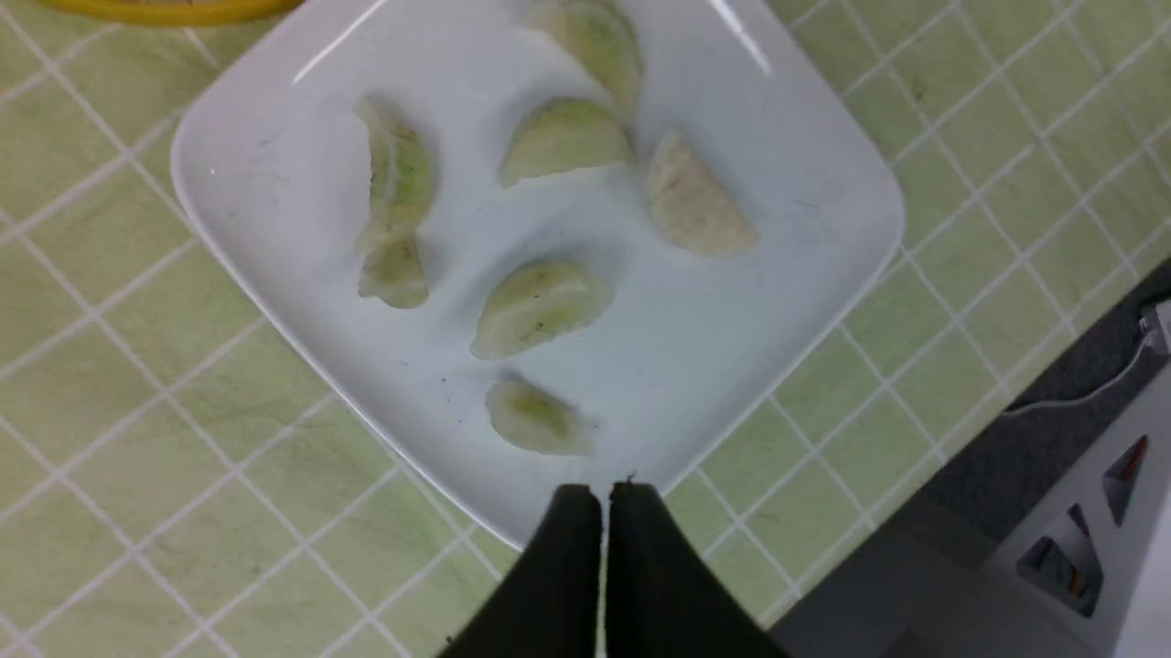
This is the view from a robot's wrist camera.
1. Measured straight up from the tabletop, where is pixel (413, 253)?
16 millimetres
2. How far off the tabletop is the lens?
346 millimetres
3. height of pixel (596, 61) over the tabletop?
16 millimetres
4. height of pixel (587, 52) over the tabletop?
16 millimetres
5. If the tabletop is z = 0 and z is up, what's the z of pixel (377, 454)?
0 millimetres
